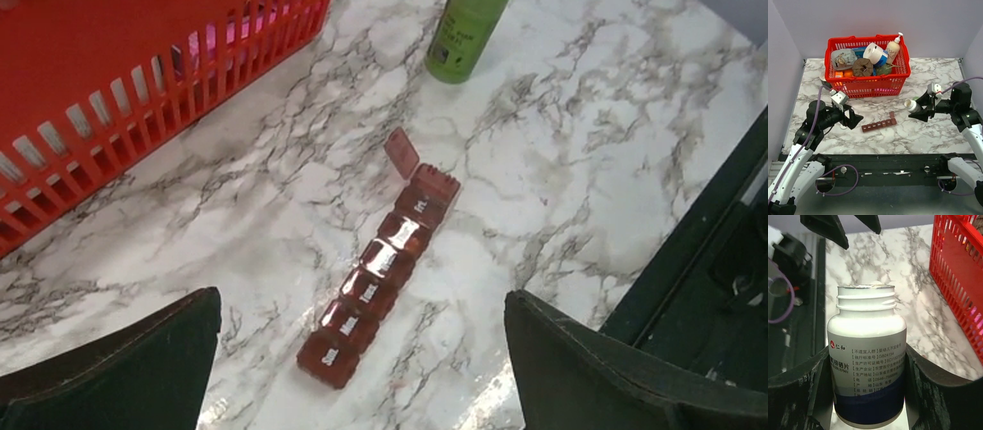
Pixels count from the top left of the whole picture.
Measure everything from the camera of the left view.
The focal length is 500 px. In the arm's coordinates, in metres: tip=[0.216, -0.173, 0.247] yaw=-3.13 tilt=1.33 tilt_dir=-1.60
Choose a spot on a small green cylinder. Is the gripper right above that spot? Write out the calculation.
Small green cylinder: at (469, 20)
Where the gripper would land: (313, 406)
Gap right in the picture ~ 0.109 m
Gap up in the picture ~ 0.307 m
Picture right, in the arm's axes = (cos(yaw), sin(yaw)) = (cos(-3.13), sin(-3.13)) = (-1.000, -0.012)
Picture up, in the arm's axes = (-sin(yaw), cos(yaw)) = (0.012, -1.000)
Move = gap right * picture right + gap up * picture up = 0.109 * (-1.000, -0.012) + 0.307 * (0.012, -1.000) = (-0.105, -0.308) m
Goal = tip + move = (0.216, -0.173) + (-0.105, -0.308) = (0.111, -0.481) m
Distance to move = sqrt((-0.105)**2 + (-0.308)**2) = 0.325 m
Lined up (within 0.02 m)? 0.325 >= 0.02, so no
